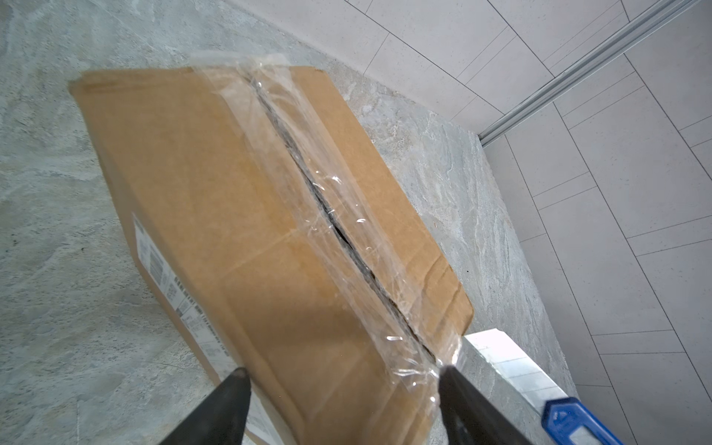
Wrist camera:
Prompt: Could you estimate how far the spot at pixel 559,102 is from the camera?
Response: Around 637 millimetres.

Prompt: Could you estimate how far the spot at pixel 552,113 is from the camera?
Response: Around 649 millimetres.

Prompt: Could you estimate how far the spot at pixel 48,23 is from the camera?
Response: Around 230 millimetres.

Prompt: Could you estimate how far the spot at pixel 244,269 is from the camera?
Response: Around 92 millimetres.

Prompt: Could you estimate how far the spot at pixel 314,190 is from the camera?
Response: Around 118 millimetres.

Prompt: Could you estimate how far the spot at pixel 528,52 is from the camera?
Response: Around 555 millimetres.

